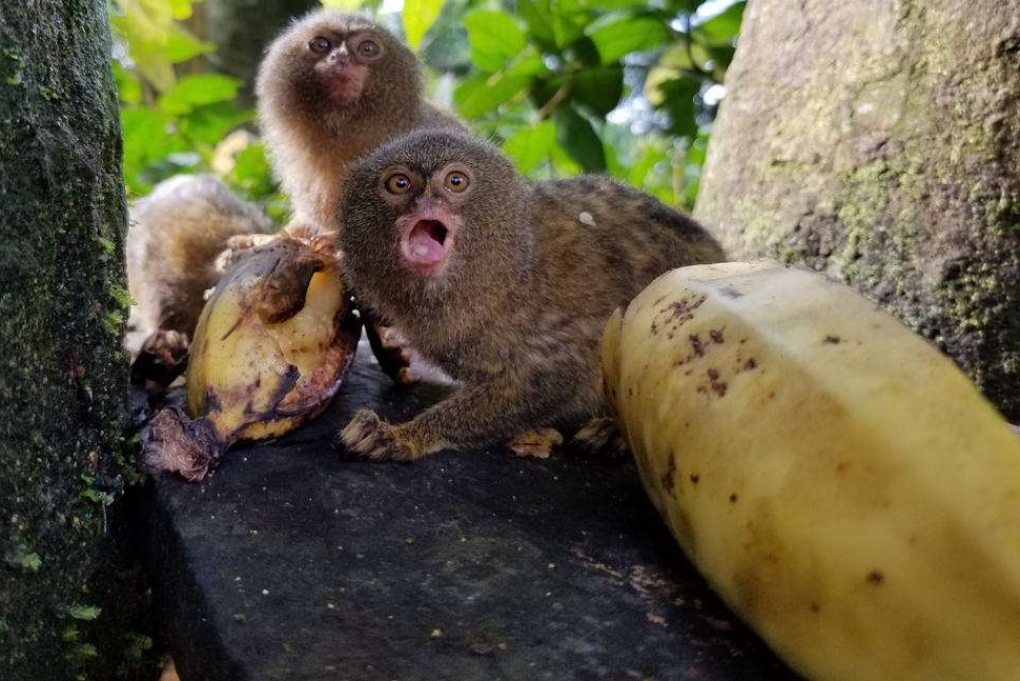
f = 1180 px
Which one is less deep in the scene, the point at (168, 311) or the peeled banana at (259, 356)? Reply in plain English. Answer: Between the point at (168, 311) and the peeled banana at (259, 356), the one closer to the camera is the peeled banana at (259, 356).
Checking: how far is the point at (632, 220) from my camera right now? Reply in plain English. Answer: Along the camera's viewing axis, the point at (632, 220) is 466 mm out.
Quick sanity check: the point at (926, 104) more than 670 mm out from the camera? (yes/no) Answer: No
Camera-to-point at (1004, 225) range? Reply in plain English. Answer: Measured from the camera, the point at (1004, 225) is 389 mm away.
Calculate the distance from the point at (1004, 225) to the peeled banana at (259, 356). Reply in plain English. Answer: The distance of the point at (1004, 225) from the peeled banana at (259, 356) is about 248 mm.
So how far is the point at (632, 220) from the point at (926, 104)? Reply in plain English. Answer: From the point at (632, 220) to the point at (926, 104) it is 114 mm.
